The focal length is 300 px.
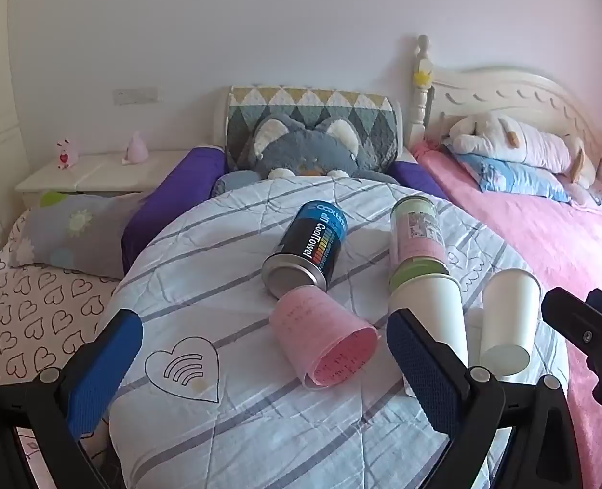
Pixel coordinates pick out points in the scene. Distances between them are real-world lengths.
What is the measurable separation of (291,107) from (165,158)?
0.614m

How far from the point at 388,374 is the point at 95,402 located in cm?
22.5

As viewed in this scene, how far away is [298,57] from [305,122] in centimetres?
31.6

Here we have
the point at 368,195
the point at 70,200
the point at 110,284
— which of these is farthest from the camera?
the point at 70,200

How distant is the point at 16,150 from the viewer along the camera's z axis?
1.101 meters

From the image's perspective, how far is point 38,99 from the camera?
1.015 m

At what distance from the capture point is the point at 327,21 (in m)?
0.961

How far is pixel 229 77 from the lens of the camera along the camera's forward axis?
3.580 feet

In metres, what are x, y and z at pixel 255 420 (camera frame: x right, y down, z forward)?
(-0.029, 0.130, 0.189)

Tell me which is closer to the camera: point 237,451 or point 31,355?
point 237,451

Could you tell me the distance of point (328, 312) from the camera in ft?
0.697

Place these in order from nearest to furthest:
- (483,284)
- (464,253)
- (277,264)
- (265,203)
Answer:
(277,264), (483,284), (464,253), (265,203)

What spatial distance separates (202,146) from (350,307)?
0.977 meters

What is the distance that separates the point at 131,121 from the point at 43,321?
100.3 cm

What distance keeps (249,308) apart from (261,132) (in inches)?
33.07

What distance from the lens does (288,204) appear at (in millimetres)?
445

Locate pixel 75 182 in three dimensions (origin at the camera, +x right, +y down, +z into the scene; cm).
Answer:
(-97.0, -25.9, 99.9)

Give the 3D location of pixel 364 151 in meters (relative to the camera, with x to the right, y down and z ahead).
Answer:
(0.241, -0.336, 1.043)

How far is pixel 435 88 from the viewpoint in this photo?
1.082m

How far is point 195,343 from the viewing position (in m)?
0.236

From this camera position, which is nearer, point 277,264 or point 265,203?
point 277,264

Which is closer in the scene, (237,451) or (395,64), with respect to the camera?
(237,451)

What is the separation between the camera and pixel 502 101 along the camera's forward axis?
108.1 centimetres
